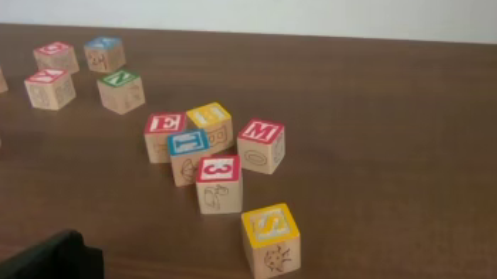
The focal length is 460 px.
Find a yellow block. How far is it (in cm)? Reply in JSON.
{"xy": [269, 224], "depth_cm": 28.9}
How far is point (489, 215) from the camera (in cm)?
34.2
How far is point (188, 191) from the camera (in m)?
0.358
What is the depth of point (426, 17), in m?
0.612
